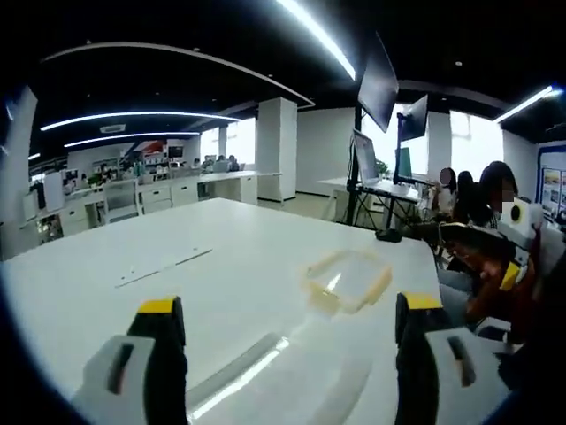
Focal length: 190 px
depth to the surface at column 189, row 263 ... 41.5 cm.
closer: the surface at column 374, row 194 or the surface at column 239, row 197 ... The surface at column 374, row 194.
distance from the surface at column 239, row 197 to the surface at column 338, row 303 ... 292.2 cm.
